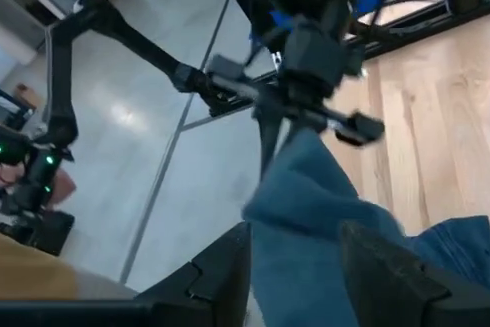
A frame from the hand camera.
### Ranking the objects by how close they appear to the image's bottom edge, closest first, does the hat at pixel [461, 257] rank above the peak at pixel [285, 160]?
yes

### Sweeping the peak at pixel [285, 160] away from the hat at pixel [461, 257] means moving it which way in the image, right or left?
left

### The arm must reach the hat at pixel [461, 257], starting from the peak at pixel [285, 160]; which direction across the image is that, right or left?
right

